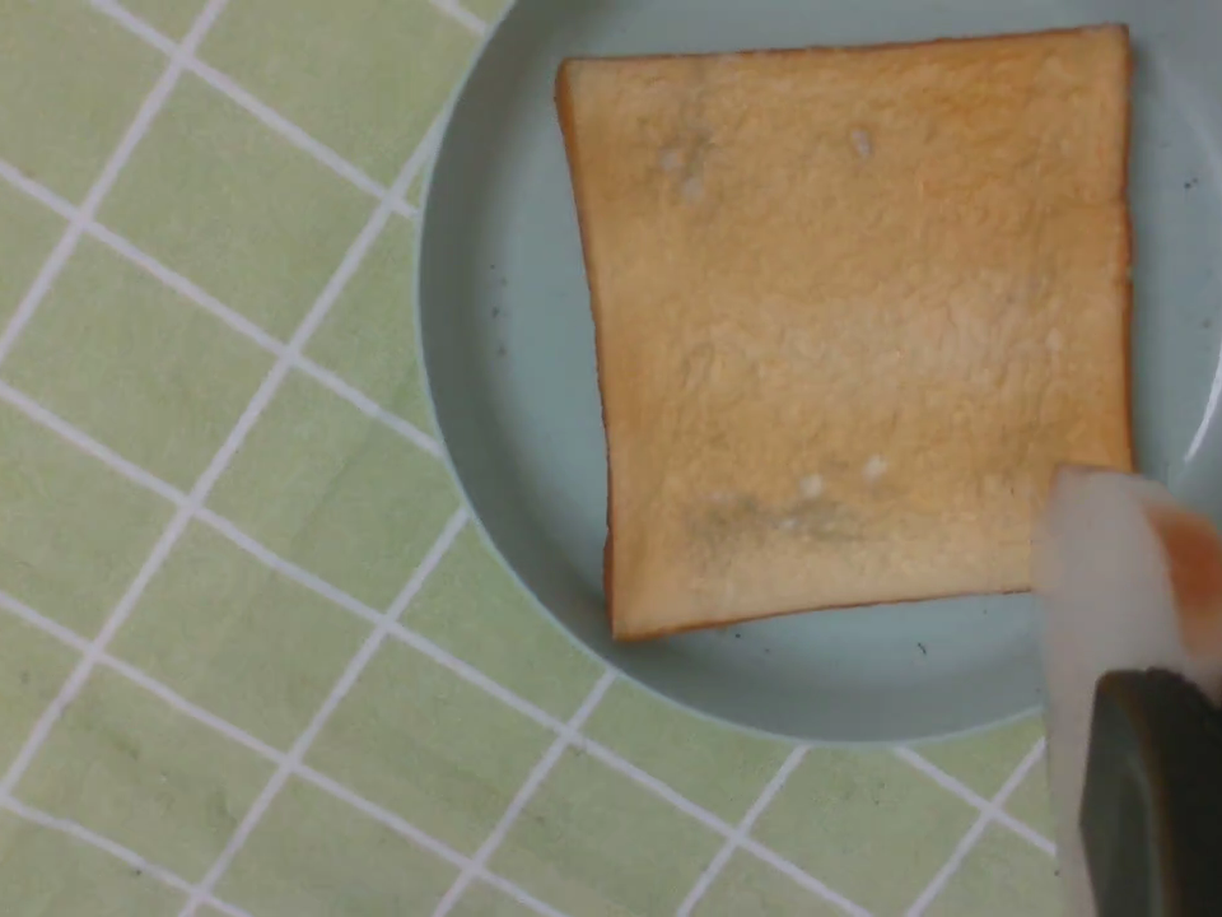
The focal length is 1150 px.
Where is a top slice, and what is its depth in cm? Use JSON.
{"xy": [852, 201], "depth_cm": 23.2}
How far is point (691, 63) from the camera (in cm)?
22.7
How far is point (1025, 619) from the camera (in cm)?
26.2
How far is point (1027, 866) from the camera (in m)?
0.282
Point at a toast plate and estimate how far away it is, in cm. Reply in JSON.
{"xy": [919, 670], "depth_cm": 26.3}
